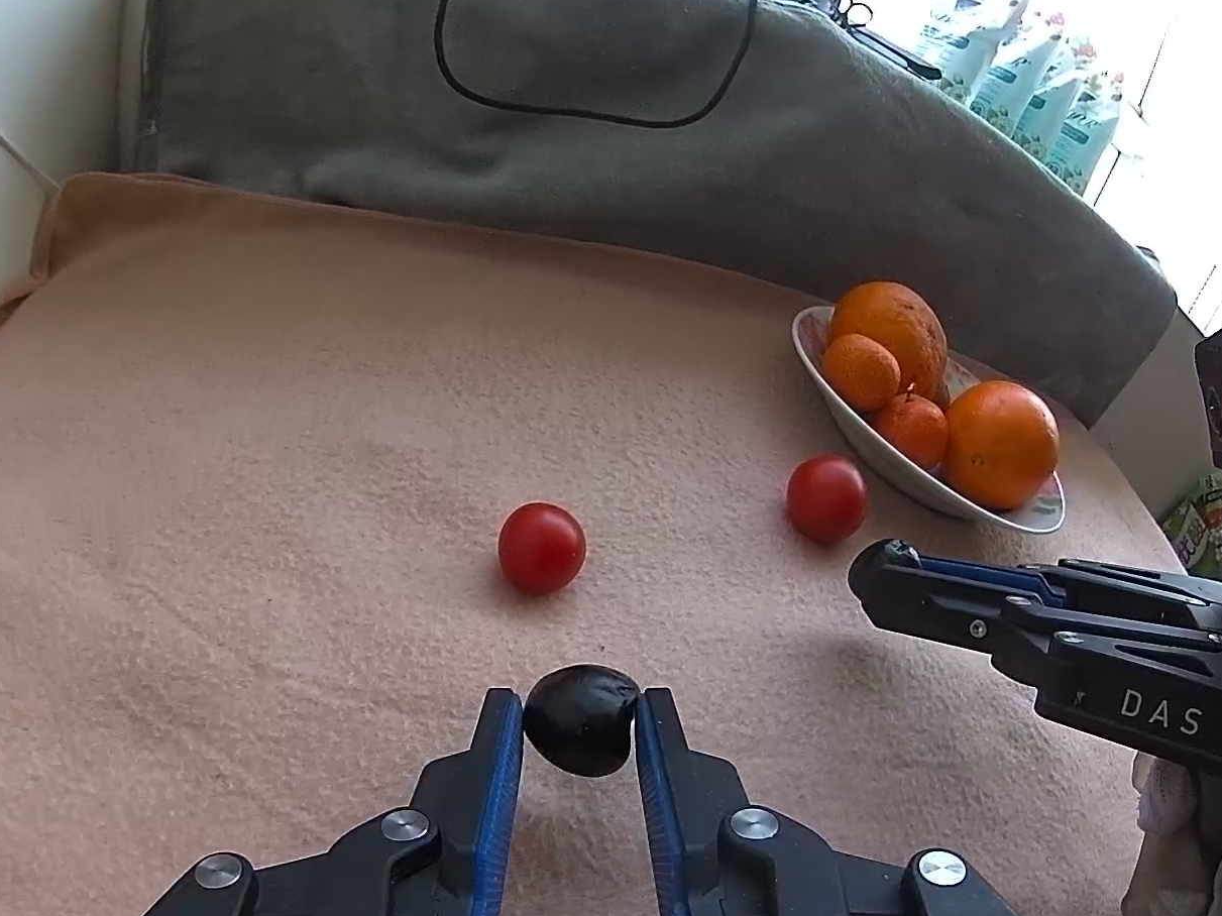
- camera to the peach cloth distance pls
Report lengths in centimetres.
- 13.9 centimeters
- What's the cherry tomato at (543, 539)'s width (centimetres)?
- 2.5 centimeters
